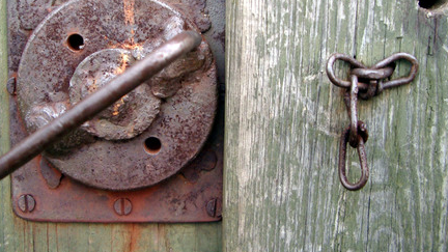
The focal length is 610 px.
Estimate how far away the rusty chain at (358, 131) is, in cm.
35.0
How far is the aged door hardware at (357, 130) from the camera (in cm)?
35.0
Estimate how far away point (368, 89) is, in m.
0.338
